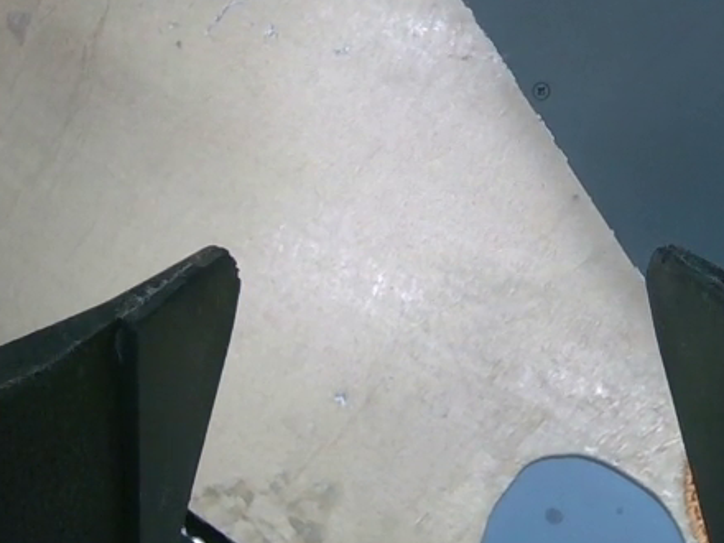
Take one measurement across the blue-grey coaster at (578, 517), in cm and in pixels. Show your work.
True size ≈ 7.1 cm
Edge pixels: (492, 511), (668, 511)
Apparent size = 668 − 492 = 176 px
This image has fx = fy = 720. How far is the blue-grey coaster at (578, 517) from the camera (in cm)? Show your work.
Distance from the camera = focal length × true size ÷ apparent size = 720 × 7.1 ÷ 176 = 29.0 cm
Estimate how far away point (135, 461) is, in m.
0.101
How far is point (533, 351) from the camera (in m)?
0.288
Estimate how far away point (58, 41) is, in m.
0.358
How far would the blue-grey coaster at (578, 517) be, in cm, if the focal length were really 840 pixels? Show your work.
Distance from the camera = focal length × true size ÷ apparent size = 840 × 7.1 ÷ 176 = 33.9 cm
